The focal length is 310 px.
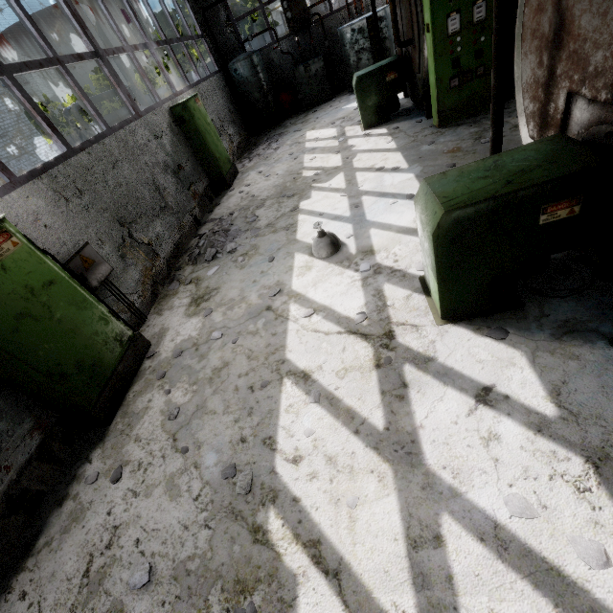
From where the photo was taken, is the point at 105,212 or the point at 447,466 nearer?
the point at 447,466

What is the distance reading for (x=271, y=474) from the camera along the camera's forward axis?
2.86 meters

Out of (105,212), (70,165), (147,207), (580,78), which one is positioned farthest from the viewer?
(147,207)

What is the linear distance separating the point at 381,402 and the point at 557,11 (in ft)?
12.3

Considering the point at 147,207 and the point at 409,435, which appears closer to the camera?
the point at 409,435

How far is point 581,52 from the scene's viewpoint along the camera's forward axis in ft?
8.18

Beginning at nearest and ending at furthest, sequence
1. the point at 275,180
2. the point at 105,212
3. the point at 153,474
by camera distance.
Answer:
the point at 153,474 → the point at 105,212 → the point at 275,180

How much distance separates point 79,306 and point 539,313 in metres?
5.45

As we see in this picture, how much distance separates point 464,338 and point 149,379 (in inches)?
165

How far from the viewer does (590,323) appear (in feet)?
9.12

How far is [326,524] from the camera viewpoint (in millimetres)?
2424

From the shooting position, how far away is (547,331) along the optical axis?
287 centimetres

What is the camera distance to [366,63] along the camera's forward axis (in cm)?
1195

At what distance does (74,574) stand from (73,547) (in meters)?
0.27

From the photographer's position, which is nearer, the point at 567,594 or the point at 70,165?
the point at 567,594

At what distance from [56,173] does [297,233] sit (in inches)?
156

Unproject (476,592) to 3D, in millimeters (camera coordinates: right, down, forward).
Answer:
(1048, 1762, 1889)

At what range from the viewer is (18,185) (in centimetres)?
424

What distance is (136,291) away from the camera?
18.8 ft

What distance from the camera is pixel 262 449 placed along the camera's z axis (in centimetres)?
306

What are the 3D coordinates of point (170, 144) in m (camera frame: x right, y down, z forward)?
(-3.55, -4.25, 8.02)

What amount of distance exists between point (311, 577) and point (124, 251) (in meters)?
5.71

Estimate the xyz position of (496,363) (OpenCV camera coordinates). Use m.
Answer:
(1.76, 0.53, 2.83)
